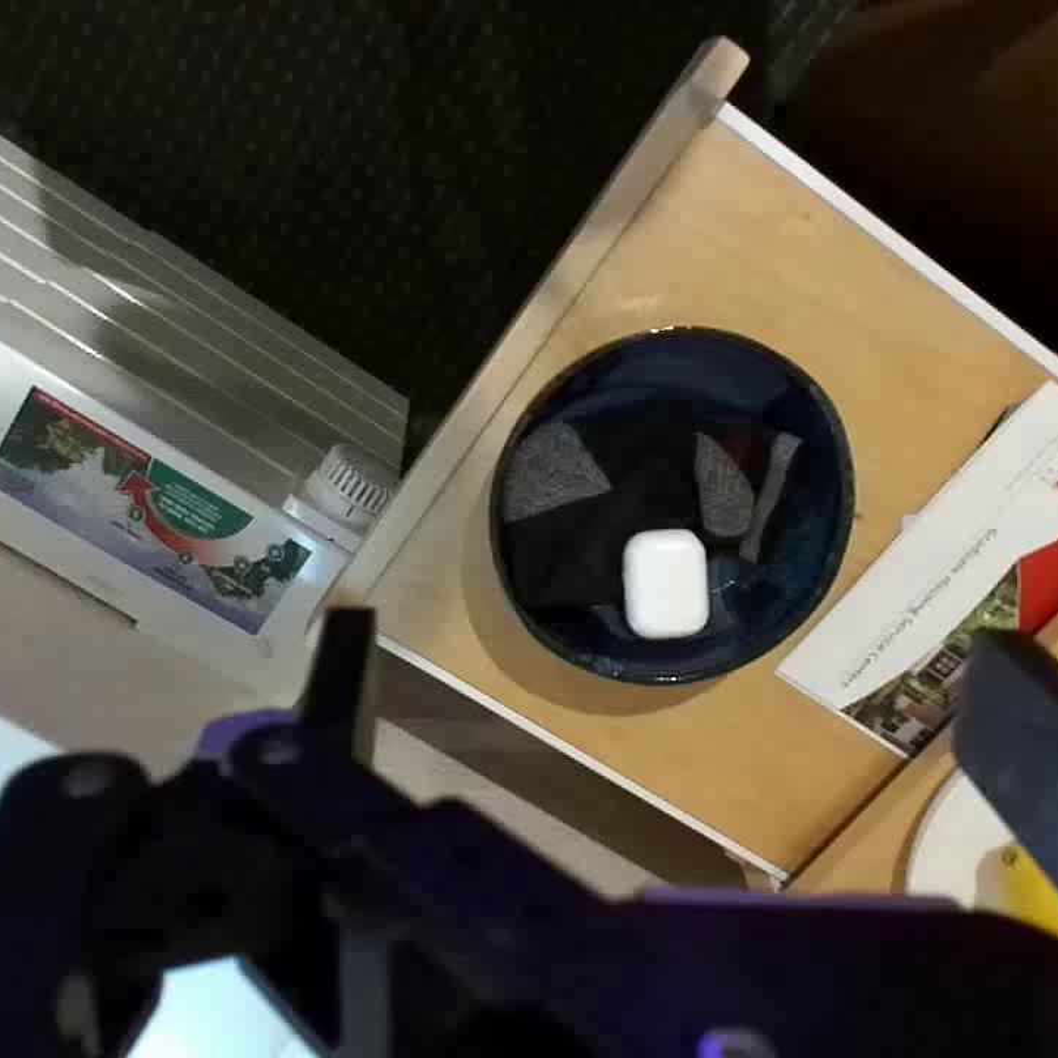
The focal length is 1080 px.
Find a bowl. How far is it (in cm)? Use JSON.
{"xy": [686, 369], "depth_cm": 57.9}
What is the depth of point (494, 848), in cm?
9.2
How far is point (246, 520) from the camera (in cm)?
70.5
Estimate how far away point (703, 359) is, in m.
0.572
